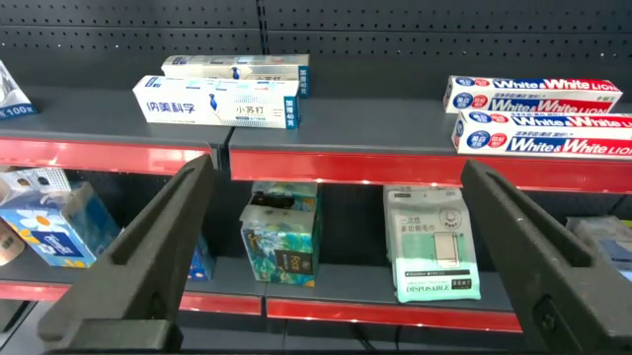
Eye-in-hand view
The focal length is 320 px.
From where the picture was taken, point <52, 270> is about 73.7 centimetres away.
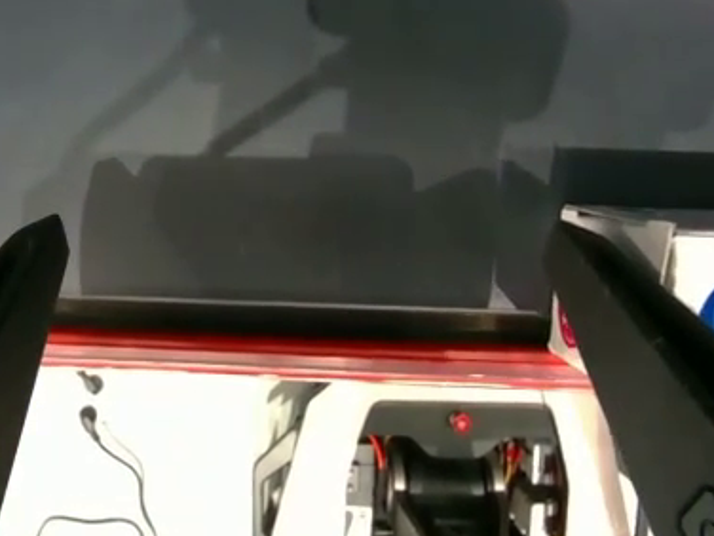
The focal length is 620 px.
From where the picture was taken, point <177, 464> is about 113.6 centimetres away.
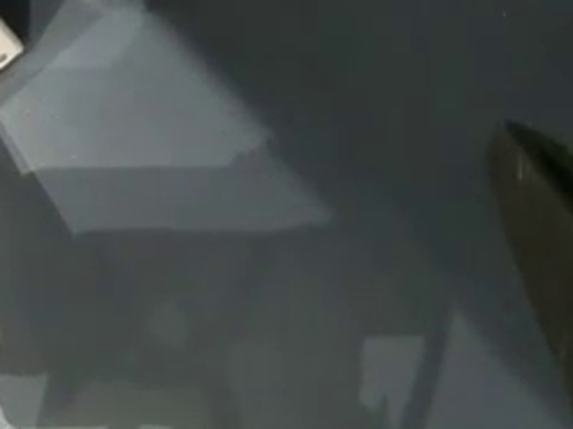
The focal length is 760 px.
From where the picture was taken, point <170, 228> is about 16.3 centimetres away.
